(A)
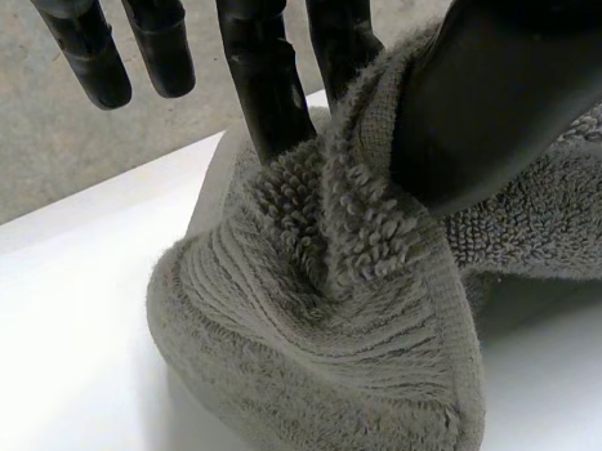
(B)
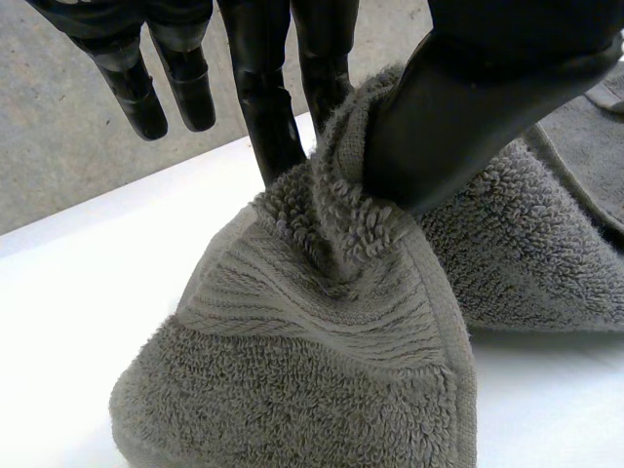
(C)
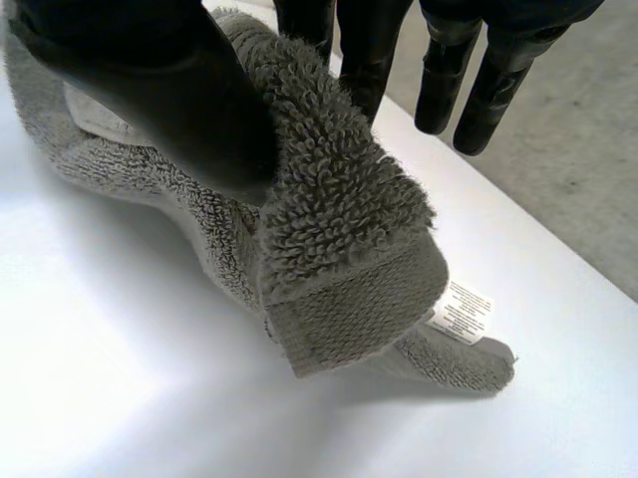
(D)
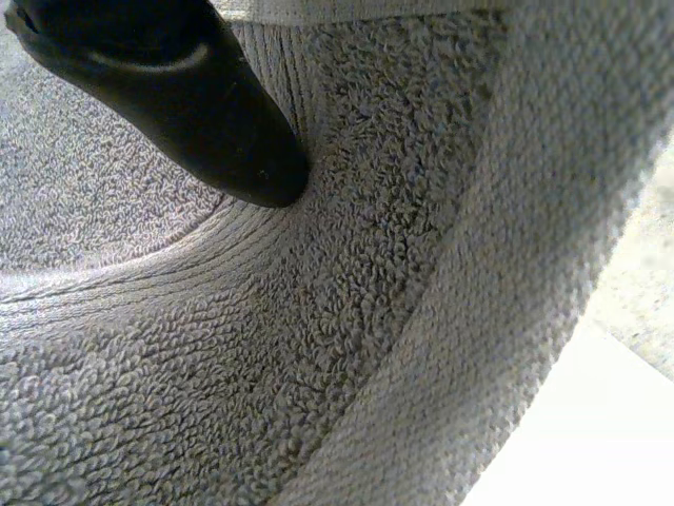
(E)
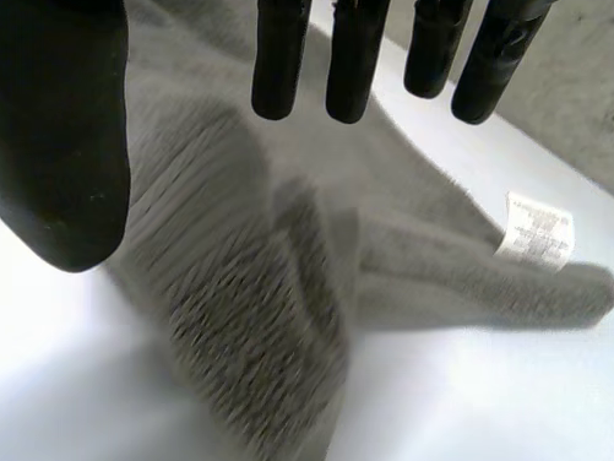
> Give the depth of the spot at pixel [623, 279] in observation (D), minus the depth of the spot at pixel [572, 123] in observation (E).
-187 millimetres
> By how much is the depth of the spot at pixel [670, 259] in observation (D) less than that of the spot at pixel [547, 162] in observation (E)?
203 millimetres
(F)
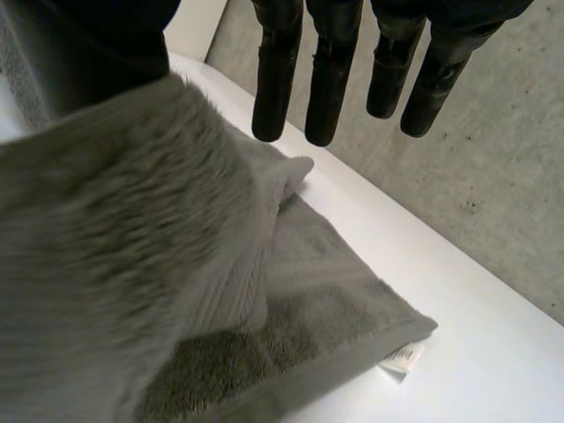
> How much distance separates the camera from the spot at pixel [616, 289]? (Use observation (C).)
580 millimetres
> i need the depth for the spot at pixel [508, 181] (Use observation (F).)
575 millimetres
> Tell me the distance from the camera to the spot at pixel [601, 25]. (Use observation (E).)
613 millimetres
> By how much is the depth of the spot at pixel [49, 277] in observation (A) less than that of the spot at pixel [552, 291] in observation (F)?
105 millimetres
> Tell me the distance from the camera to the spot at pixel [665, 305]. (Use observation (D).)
449 millimetres
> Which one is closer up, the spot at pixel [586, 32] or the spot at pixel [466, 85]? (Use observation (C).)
the spot at pixel [586, 32]
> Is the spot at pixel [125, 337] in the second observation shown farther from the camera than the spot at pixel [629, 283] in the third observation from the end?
nope
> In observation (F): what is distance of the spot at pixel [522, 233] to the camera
568 millimetres
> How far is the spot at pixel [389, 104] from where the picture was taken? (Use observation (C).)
774 millimetres
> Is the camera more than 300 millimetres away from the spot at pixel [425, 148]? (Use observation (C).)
yep
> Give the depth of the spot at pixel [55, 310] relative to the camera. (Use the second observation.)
367 millimetres
